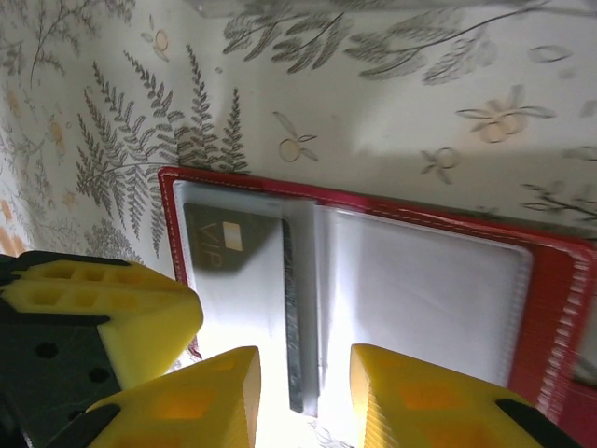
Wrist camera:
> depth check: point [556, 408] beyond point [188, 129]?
no
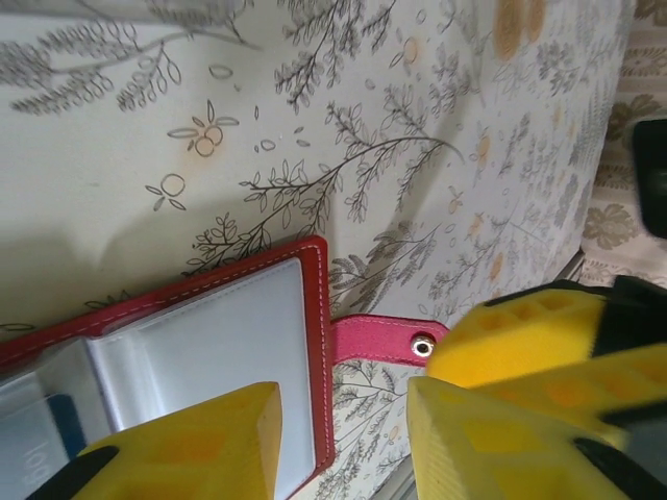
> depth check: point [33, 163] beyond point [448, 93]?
no
